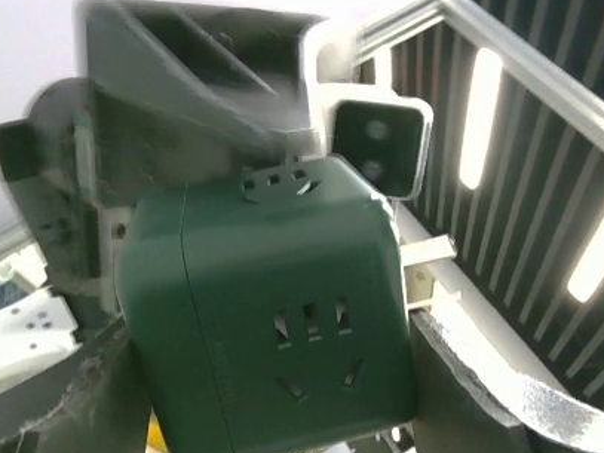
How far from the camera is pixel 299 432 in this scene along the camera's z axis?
11.9cm

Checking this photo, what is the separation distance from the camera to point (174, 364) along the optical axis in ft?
0.364

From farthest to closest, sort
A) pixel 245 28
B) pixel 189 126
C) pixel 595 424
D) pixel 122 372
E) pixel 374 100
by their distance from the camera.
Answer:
pixel 374 100 → pixel 245 28 → pixel 189 126 → pixel 122 372 → pixel 595 424

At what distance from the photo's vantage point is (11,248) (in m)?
0.746

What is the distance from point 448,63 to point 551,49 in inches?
31.40

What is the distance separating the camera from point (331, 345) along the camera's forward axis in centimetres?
11.5

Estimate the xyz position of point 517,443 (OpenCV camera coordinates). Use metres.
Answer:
(0.026, 0.026, 0.068)

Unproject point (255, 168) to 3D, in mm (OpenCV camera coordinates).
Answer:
(-11, -13, 136)

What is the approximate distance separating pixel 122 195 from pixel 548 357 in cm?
449.4

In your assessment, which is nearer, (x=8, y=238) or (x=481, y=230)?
(x=8, y=238)

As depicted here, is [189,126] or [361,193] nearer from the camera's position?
[361,193]

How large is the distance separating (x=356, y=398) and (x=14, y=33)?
616 millimetres

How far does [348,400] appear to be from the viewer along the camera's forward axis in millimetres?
118

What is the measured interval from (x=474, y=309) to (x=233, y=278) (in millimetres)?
4557

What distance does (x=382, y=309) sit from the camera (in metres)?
0.114

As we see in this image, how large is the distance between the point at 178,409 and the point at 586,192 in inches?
129.81

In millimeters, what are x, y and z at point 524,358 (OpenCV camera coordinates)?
(1634, 972, 4240)

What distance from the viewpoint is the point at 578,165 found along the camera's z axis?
301.4 centimetres

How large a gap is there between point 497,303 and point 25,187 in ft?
14.620

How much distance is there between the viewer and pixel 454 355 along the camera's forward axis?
0.343 feet

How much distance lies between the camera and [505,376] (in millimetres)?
95

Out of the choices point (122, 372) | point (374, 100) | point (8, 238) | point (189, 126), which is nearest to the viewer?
point (122, 372)

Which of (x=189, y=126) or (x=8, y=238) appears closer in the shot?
(x=189, y=126)
